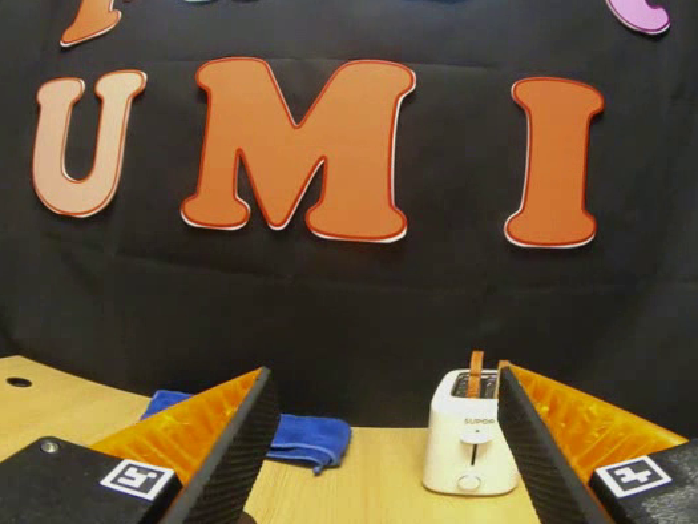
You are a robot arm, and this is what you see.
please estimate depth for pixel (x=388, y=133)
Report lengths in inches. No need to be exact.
around 22 inches
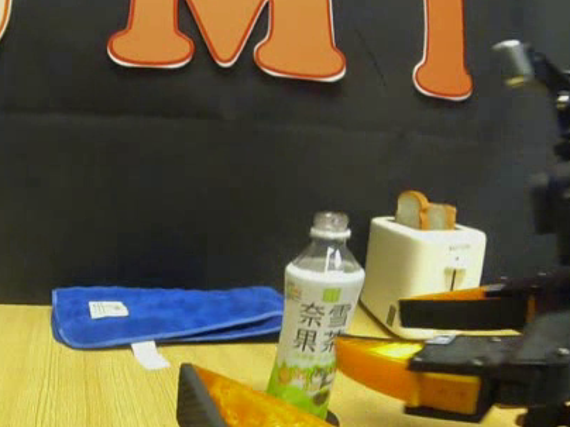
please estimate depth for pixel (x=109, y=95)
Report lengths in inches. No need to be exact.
around 22 inches
